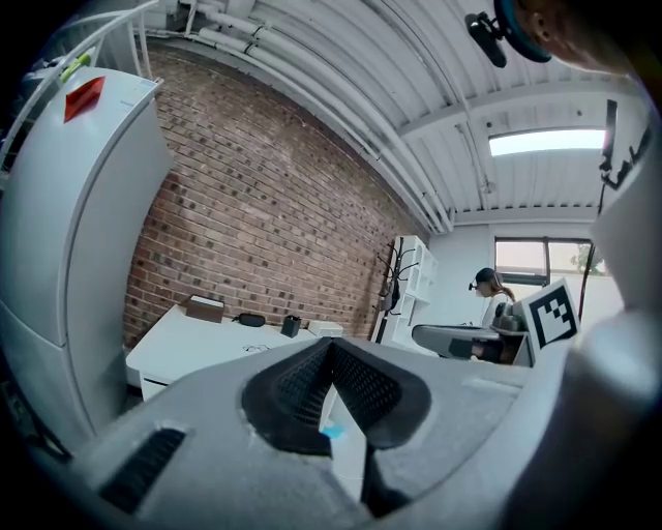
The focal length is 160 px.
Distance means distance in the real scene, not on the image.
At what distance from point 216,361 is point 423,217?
3.067 m

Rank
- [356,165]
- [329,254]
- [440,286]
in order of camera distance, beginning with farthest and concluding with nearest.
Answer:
[440,286] > [356,165] > [329,254]

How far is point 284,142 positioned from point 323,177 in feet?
1.377

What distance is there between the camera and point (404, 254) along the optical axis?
1639 millimetres

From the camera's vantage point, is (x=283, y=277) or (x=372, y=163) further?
(x=372, y=163)

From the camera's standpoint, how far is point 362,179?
60.17 inches

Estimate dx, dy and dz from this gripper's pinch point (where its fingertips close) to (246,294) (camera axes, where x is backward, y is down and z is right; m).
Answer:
(-0.823, 0.157, -0.556)

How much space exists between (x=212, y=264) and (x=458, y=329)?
1.076 metres

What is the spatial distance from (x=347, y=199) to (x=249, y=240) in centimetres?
93.9

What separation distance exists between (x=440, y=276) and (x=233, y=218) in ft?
9.403

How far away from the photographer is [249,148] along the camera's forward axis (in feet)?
2.818

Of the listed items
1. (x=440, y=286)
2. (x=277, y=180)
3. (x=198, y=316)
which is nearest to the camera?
(x=198, y=316)

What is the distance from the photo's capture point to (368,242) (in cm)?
162.4

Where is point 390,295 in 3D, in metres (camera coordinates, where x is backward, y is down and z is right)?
(-1.330, 0.298, 0.529)

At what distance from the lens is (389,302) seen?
1318 millimetres

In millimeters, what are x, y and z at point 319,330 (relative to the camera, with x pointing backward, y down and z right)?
(-1094, 505, -89)

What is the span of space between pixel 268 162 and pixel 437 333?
125.6cm

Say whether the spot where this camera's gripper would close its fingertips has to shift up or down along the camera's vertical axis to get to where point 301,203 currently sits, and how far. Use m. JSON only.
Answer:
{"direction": "up", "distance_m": 0.500}

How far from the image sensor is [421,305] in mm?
2306

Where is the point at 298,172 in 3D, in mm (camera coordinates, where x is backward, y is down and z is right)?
(-1095, -692, -252)

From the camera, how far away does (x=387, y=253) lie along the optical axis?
1853 millimetres

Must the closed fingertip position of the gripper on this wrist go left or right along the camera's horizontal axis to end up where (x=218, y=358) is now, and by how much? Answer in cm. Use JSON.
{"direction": "left", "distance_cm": 43.4}

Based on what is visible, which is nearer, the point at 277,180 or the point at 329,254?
the point at 277,180

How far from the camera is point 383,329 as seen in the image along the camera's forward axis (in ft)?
4.367

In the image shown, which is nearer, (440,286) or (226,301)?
(226,301)

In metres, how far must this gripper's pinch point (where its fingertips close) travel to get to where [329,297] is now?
1.262

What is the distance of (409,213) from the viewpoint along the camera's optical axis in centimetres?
219.4
